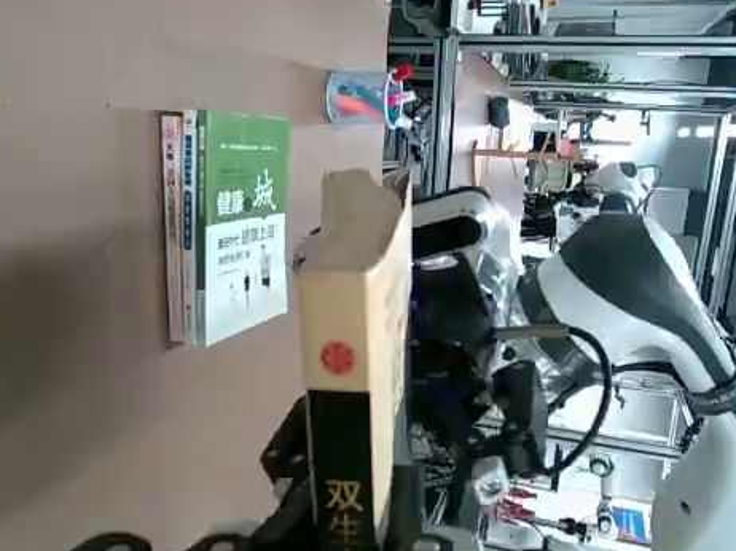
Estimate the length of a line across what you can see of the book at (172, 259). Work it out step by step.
Real span ≈ 22.8 cm
Endpoints: (170, 113), (174, 341)
Span in pixels = √((174 − 170)² + (341 − 113)²) = 228 px
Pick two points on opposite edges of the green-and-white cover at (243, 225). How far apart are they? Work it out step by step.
Real span ≈ 23.5 cm
Endpoints: (243, 115), (243, 330)
Span in pixels = 330 − 115 = 215 px
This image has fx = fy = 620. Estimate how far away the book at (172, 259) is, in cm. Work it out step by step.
Depth = focal length × real span ÷ span in pixels = 620 × 22.8 ÷ 228 = 62.0 cm
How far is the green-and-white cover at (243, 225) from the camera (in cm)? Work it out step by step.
Depth = focal length × real span ÷ span in pixels = 620 × 23.5 ÷ 215 = 67.8 cm
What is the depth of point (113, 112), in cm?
53.2
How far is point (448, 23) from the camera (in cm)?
176.6
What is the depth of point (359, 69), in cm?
106.3
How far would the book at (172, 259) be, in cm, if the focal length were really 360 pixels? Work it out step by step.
Depth = focal length × real span ÷ span in pixels = 360 × 22.8 ÷ 228 = 36.0 cm
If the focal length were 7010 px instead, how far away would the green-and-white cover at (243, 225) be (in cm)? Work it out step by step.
Depth = focal length × real span ÷ span in pixels = 7010 × 23.5 ÷ 215 = 766.2 cm
